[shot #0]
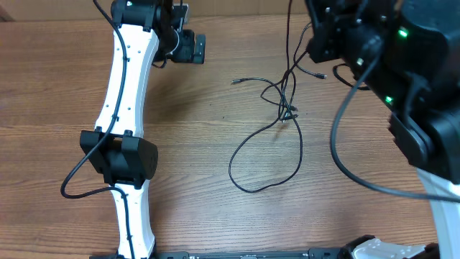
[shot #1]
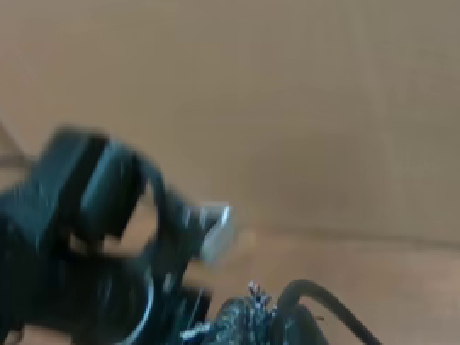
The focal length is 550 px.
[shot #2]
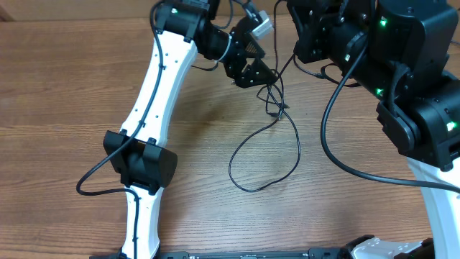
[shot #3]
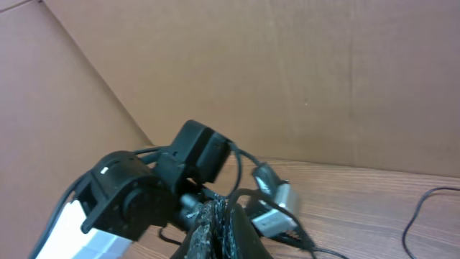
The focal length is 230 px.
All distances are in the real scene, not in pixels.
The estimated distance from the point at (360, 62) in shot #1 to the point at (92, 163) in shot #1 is 31.7 cm.
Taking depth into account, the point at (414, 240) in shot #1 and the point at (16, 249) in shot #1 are 55.4 cm apart.
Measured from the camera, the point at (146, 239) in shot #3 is 72.7 cm away.
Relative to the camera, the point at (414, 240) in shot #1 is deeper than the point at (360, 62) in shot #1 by 17.0 cm.
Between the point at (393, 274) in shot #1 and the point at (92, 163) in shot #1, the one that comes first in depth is the point at (92, 163) in shot #1.
